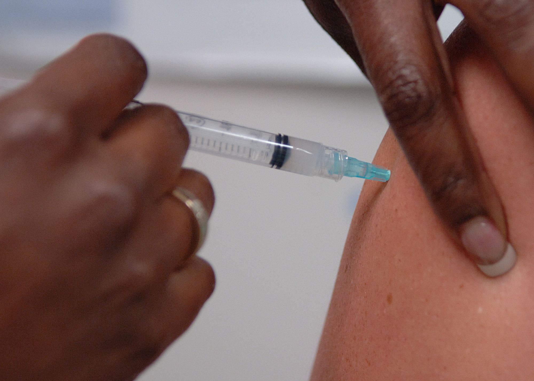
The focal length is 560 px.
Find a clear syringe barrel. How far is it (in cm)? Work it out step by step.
Position in the image: (275, 150)
Endpoints: (184, 124), (387, 177)
Size in pixels = √((387 − 184)² + (177 − 124)²) = 210 px
Physical size ≈ 5.4 cm
Distance from the camera = focal length × physical size / size in pixels = 560 × 5.4 / 210 = 14.4 cm
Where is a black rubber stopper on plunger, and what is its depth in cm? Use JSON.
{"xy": [279, 151], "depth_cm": 14.5}
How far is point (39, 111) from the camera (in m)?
0.097
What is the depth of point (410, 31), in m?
0.114
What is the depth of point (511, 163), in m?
0.115
